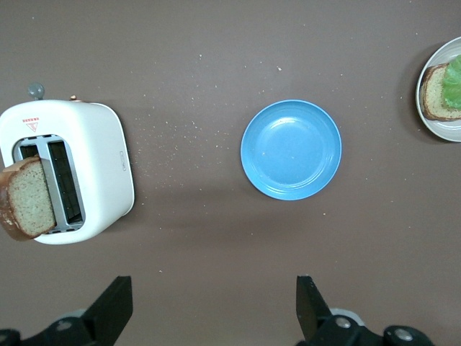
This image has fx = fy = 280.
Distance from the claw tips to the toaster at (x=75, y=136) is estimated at 348 mm.
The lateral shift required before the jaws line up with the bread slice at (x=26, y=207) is 269 mm left.
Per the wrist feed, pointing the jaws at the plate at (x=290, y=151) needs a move up.
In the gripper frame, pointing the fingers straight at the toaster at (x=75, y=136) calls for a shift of 220 mm left and 98 mm up.
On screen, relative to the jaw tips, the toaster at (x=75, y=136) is higher.
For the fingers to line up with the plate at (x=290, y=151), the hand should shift 126 mm right.
